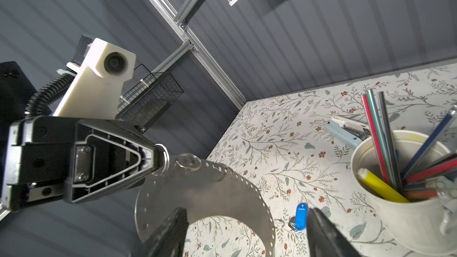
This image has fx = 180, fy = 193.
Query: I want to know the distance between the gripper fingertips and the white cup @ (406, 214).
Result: Roughly 8 inches.
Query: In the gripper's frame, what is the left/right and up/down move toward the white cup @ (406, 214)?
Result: Right: 7 inches, down: 3 inches.
